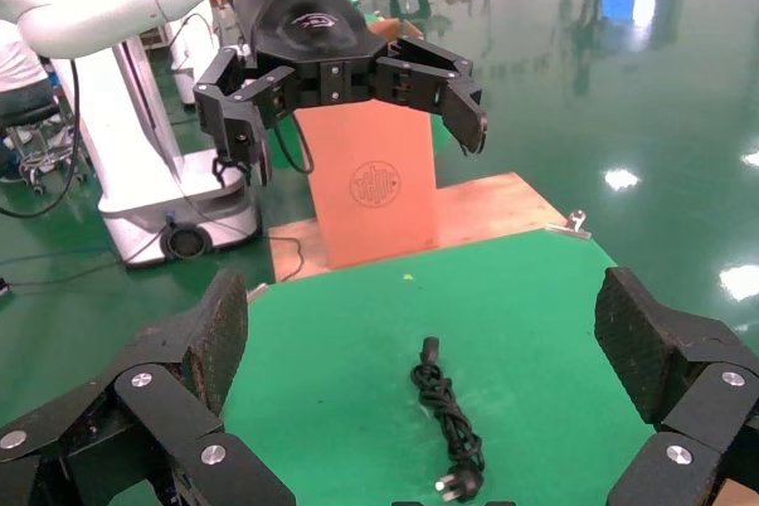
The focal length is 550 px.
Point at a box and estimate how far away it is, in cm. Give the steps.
Location: (369, 136)
Endpoints: (311, 190), (433, 166)
Apparent size = √((433 − 311)² + (190 − 166)²) = 124 px
Actual size ≈ 38.6 cm
Depth = focal length × actual size ÷ apparent size = 550 × 38.6 ÷ 124 = 171.2 cm
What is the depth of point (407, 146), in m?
1.65
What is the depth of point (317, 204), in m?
1.72
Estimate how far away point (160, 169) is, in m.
2.13
